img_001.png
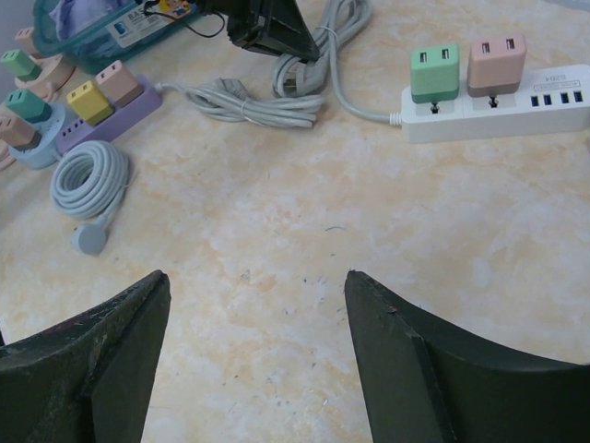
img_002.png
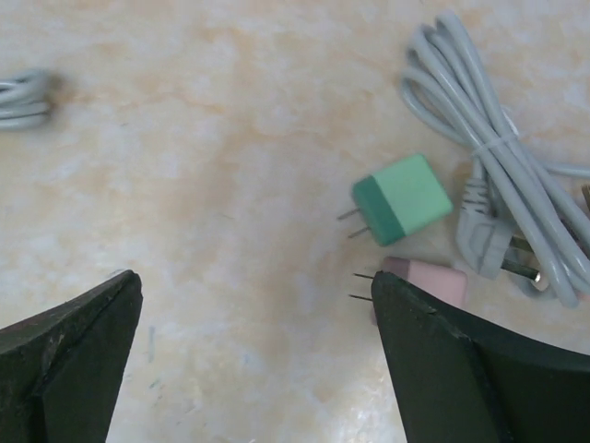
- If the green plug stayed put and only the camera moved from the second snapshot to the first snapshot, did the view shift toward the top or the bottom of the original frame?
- The bottom.
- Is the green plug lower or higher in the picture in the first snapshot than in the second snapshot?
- Higher.
